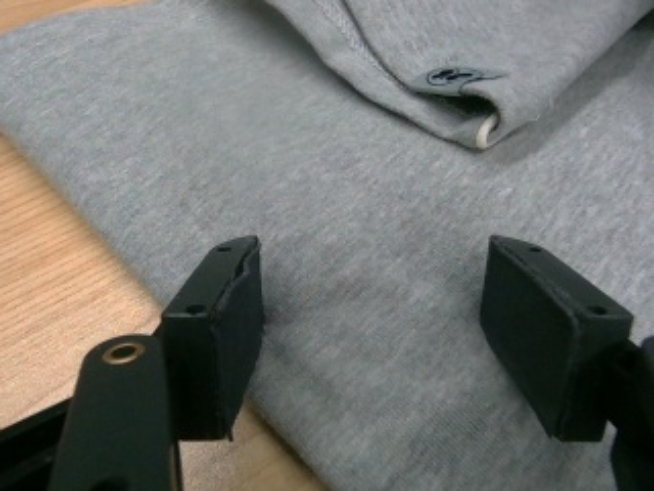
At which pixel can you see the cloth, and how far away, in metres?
(356,185), 0.111 metres

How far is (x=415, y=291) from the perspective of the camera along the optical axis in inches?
3.75

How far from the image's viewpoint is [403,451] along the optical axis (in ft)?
0.26

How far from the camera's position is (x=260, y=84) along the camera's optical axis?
0.458 feet

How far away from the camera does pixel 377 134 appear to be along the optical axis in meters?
0.12

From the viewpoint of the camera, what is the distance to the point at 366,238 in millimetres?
101

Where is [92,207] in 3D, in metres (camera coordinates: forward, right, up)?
(0.109, -0.058, 0.009)

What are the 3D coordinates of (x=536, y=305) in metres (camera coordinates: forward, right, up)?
(0.074, 0.035, -0.010)

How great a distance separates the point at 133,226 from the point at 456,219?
7.6 cm

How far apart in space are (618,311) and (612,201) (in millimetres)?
56

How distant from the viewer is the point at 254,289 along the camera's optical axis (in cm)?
8.6

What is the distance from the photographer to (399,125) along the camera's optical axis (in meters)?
0.13

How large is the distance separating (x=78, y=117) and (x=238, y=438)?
0.328ft

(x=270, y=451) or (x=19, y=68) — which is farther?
(x=19, y=68)

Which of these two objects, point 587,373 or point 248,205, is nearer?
point 587,373

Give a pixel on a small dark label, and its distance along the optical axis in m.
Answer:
(452, 78), 0.126 m

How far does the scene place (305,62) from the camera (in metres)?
0.15

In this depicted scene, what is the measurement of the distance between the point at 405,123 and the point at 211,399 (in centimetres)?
9.3

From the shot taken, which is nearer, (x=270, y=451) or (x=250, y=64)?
(x=270, y=451)
